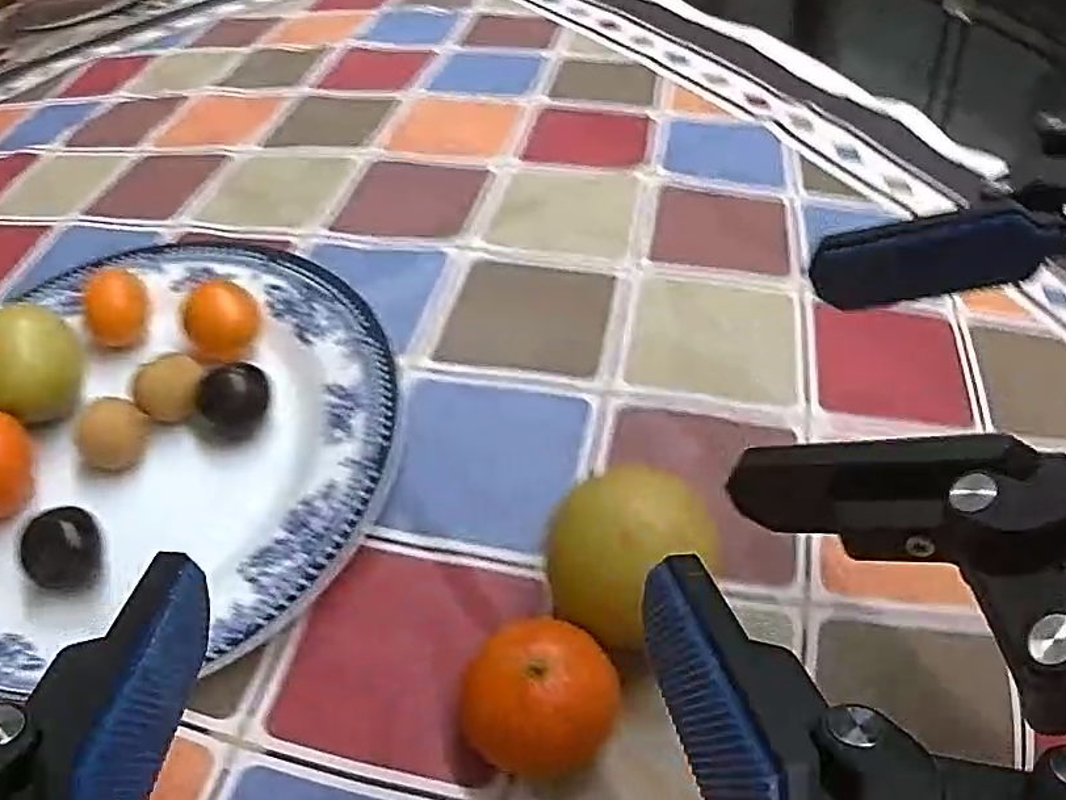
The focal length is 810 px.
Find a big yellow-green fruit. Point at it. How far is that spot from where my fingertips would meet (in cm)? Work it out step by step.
Where the fingertips would meet: pixel (425, 572), depth ≈ 13.1 cm
Big yellow-green fruit: pixel (634, 514), depth ≈ 19.8 cm
Forward = object depth - fingertip depth = 19.8 - 13.1 = 6.7 cm
Right of the fingertips ≈ 5.3 cm
Down from the fingertips ≈ 0.4 cm
Distance = √(forward² + right² + down²) = √(6.7² + 5.3² + 0.4²) = 8.6 cm
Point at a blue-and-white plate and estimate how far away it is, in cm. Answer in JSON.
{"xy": [271, 514], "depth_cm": 25.7}
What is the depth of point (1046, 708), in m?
0.070
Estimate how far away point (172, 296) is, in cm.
34.0
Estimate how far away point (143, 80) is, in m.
0.551
